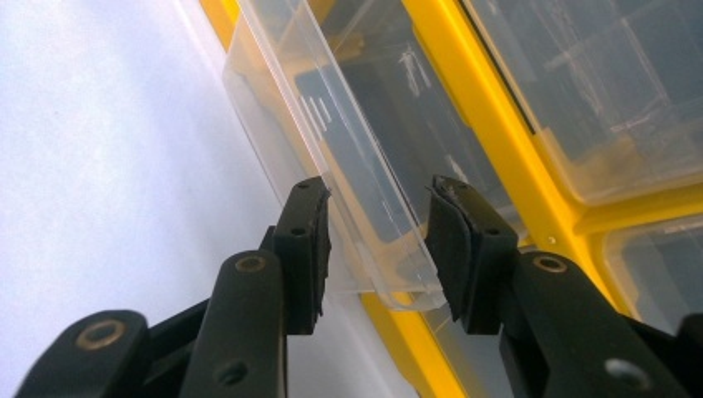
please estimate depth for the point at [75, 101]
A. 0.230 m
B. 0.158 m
B
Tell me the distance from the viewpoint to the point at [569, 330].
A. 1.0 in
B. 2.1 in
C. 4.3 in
B
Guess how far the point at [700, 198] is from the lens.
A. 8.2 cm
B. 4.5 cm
A
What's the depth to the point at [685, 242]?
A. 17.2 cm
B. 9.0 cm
B
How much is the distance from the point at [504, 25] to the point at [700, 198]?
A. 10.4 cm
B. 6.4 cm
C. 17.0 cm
B
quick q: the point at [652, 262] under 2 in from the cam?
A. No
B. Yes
A
